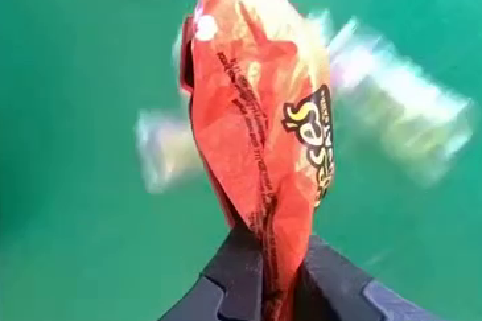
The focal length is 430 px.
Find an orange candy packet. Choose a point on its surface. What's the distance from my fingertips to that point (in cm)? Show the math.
Where the fingertips would meet: at (284, 248), depth ≈ 10.9 cm
Orange candy packet: at (255, 78), depth ≈ 7.9 cm
Ahead = object depth - fingertip depth = 7.9 - 10.9 = -3.0 cm
Right of the fingertips ≈ -0.8 cm
Down from the fingertips ≈ -3.6 cm
Total distance = √(ahead² + right² + down²) = √((-3.0)² + (-0.8)² + (-3.6)²) = 4.8 cm
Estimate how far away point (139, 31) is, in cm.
23.2
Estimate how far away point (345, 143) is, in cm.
20.8
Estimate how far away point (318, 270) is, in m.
0.078
